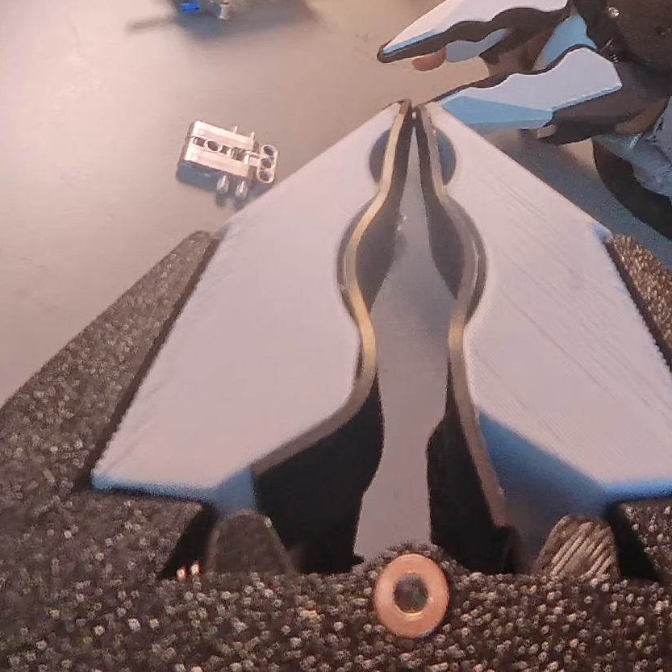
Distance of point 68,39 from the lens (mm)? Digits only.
286
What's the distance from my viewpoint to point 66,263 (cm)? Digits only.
24.0
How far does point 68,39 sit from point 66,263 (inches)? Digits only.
4.7
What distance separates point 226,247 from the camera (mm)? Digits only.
98
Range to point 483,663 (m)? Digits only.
0.054
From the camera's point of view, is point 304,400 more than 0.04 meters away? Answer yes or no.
Yes.
